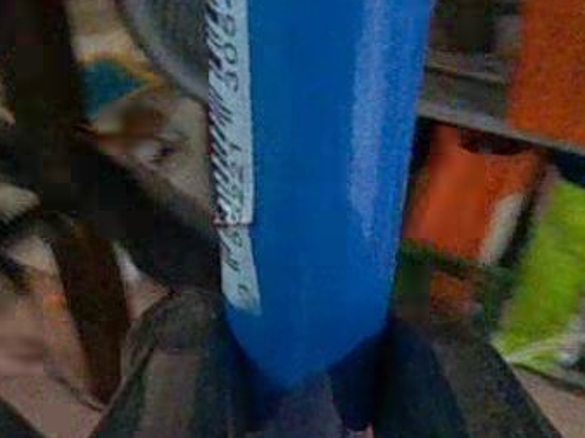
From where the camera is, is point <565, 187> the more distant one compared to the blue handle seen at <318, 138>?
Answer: Yes.
